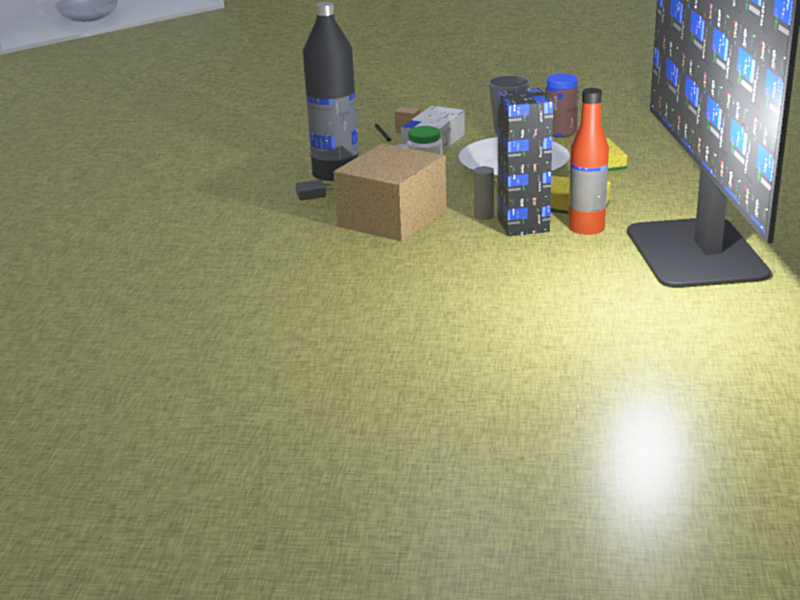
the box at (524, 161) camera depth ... 1.85 meters
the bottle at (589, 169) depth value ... 1.85 meters
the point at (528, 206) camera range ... 1.89 meters
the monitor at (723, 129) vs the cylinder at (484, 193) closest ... the monitor
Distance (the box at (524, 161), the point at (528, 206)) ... 0.08 meters
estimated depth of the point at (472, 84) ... 2.61 meters
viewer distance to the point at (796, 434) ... 1.39 meters
